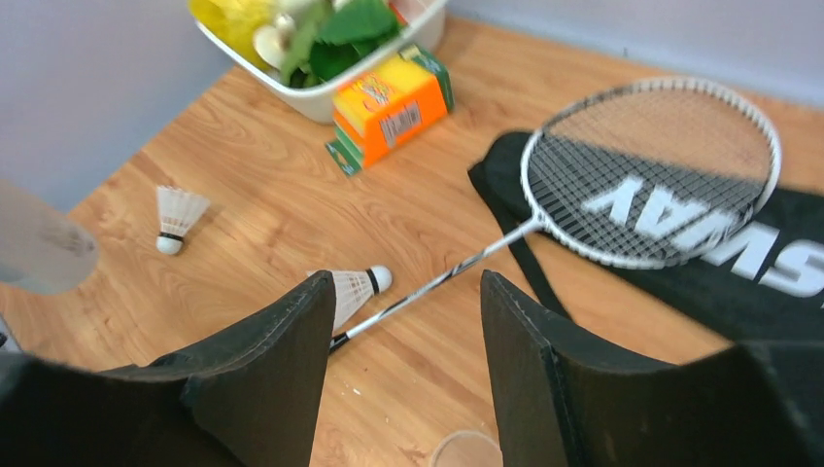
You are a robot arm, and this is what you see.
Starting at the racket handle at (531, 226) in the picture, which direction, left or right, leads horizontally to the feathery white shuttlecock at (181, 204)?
left
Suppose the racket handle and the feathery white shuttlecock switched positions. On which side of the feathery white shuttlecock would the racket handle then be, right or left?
left
